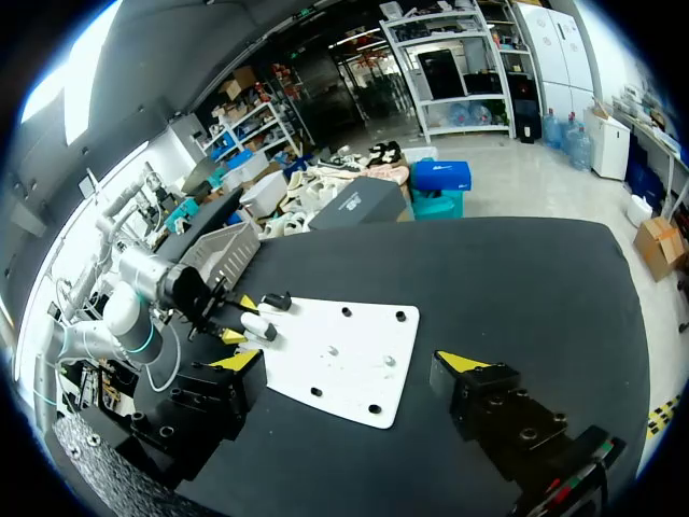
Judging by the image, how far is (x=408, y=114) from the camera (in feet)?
10.255

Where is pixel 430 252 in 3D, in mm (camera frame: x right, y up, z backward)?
(129, 29, -348)

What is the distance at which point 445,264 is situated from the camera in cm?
32.0

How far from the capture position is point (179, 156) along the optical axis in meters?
3.340

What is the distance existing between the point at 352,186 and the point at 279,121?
296.2 centimetres

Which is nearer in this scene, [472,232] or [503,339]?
[503,339]

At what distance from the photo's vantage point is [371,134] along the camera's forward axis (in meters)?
3.551

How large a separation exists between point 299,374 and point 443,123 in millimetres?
3207

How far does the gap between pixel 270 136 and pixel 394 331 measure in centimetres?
392.8

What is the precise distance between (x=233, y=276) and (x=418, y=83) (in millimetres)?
3032

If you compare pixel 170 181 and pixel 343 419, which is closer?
pixel 343 419

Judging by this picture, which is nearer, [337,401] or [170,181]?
[337,401]

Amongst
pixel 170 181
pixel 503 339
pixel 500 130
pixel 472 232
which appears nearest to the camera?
pixel 503 339

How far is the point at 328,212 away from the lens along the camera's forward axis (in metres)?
0.817

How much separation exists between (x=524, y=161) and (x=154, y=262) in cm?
269.1

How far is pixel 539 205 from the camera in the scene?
1.198 metres

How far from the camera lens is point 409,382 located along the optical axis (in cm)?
23.2

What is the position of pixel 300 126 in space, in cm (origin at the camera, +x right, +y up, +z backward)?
(-79.2, 236.2, -312.7)

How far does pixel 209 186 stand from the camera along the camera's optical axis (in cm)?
308.5

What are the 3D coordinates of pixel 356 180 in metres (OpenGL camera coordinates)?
(0.031, 0.373, -0.888)

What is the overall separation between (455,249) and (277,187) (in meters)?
1.777

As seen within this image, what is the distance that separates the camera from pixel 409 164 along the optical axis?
1.279 metres

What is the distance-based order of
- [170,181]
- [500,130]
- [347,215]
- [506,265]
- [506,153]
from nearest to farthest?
1. [506,265]
2. [347,215]
3. [506,153]
4. [500,130]
5. [170,181]
